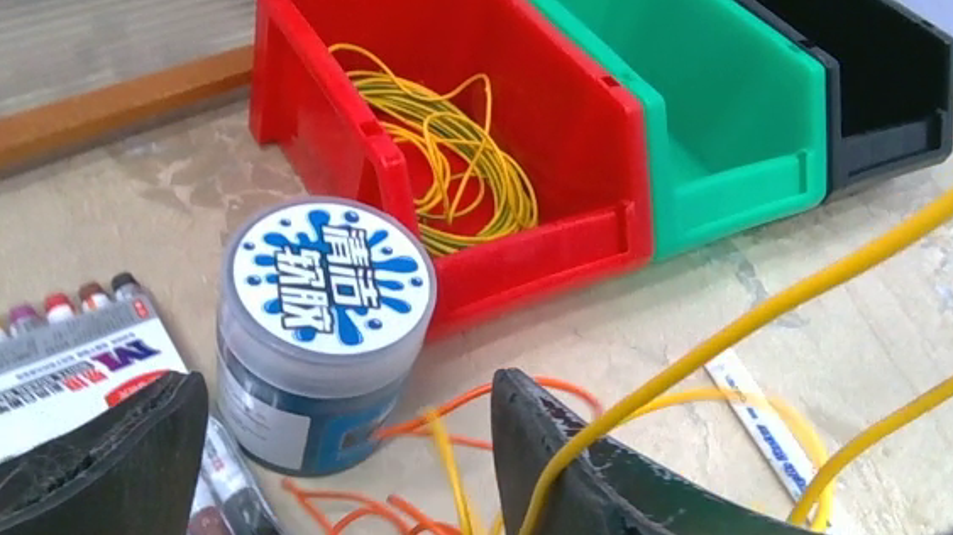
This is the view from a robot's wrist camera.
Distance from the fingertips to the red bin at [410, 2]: 10.4 inches.
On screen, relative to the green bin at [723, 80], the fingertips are lower.
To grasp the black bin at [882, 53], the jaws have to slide right.
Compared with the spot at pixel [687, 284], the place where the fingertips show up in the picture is lower.
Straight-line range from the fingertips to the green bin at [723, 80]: 12.6 inches.
